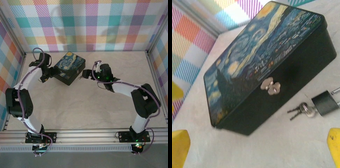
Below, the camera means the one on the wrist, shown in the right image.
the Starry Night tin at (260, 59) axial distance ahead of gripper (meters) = 0.155
